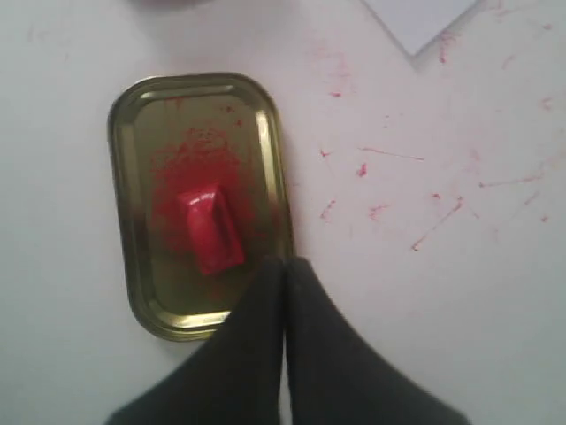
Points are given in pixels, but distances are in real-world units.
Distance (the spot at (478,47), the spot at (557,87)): 5.6 centimetres
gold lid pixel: (146,116)
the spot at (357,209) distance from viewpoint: 24.8 centimetres
